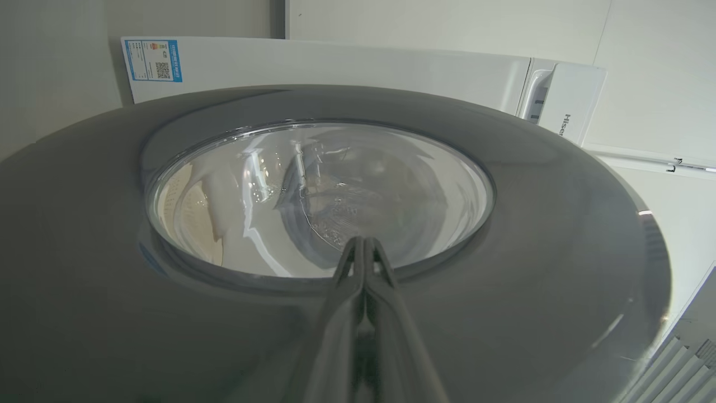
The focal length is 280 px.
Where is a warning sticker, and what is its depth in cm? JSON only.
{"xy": [152, 55], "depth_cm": 42.2}
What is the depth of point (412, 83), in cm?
42.1
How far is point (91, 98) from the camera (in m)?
0.418
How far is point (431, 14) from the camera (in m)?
0.912
